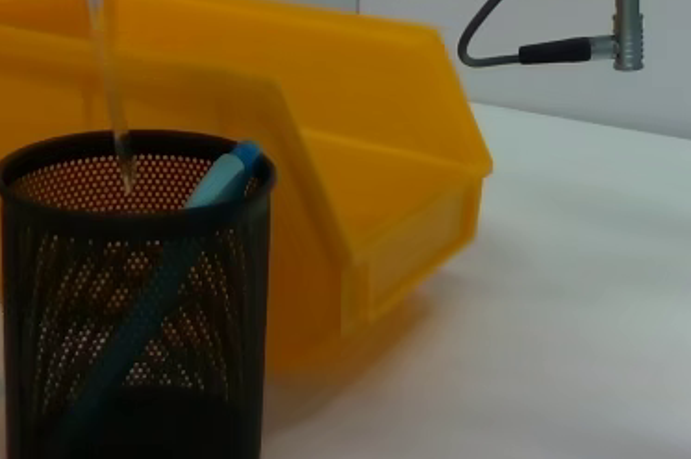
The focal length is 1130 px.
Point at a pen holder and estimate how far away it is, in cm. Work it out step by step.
Pixel: (136, 415)
Edge pixels: (4, 335), (263, 335)
Apparent span = 263 − 4 = 259 px
Actual span ≈ 7.5 cm
Distance = focal length × actual span / apparent span = 1130 × 7.5 / 259 = 32.7 cm
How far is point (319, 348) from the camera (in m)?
0.42
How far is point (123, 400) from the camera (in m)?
0.33
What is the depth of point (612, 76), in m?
0.86
